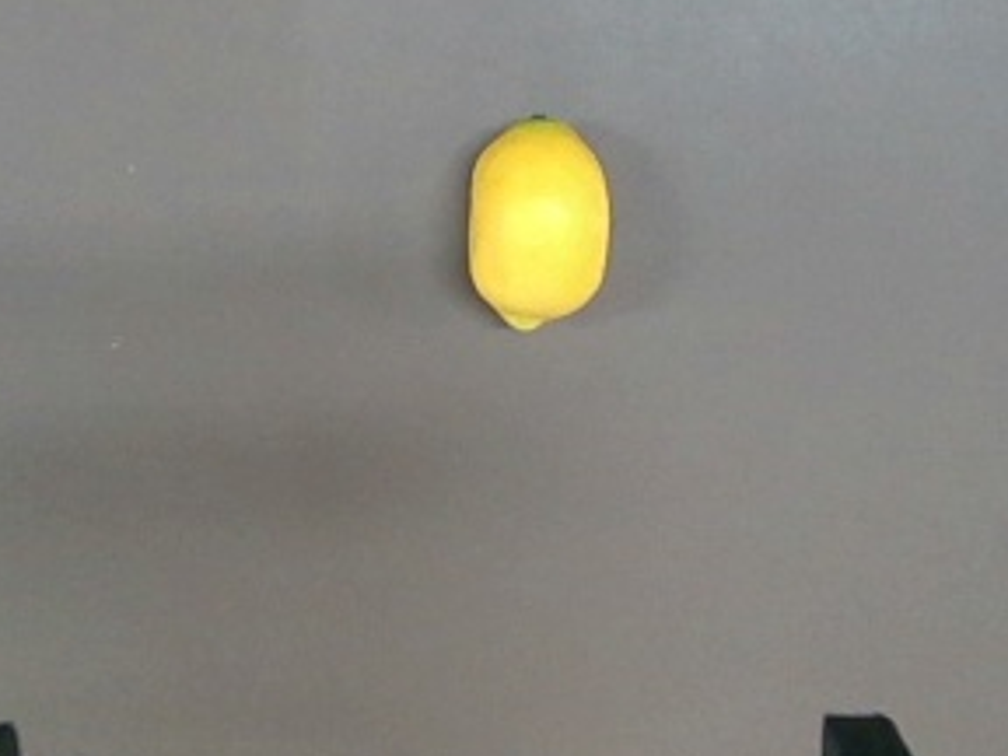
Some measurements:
Input: What's the grasp width for the lemon at (540, 229)? I need it in mm.
Output: about 57 mm
Input: Please, the length of the lemon at (540, 229)? I need it in mm.
Output: about 87 mm
